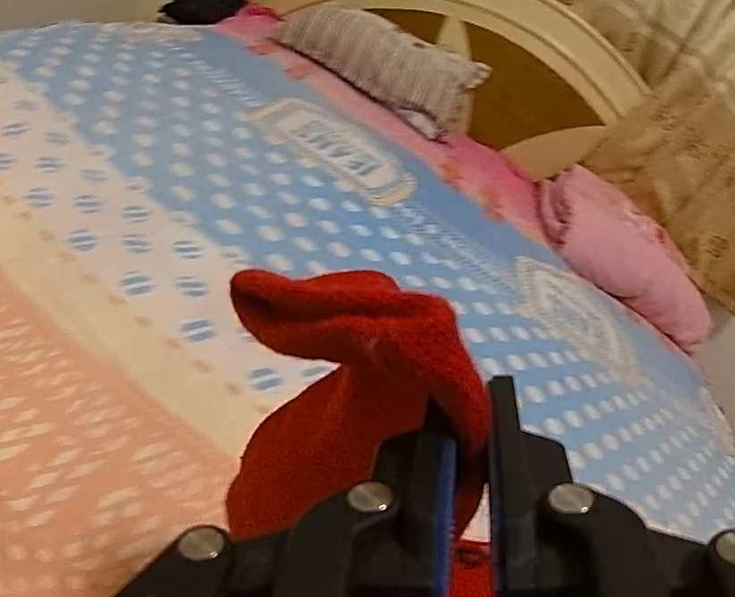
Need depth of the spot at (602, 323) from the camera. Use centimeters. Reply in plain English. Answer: Looking through the camera, the spot at (602, 323) is about 103.8 cm away.
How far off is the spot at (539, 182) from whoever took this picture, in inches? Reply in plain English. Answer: In camera coordinates, the spot at (539, 182) has a depth of 64.3 in.
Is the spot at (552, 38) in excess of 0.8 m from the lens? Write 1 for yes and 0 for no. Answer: 1
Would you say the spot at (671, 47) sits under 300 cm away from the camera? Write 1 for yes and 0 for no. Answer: 1
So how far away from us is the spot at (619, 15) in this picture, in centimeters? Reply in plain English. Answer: Looking through the camera, the spot at (619, 15) is about 142.5 cm away.
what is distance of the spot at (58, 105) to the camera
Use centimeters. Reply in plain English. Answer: Measured from the camera, the spot at (58, 105) is 54.2 cm away.
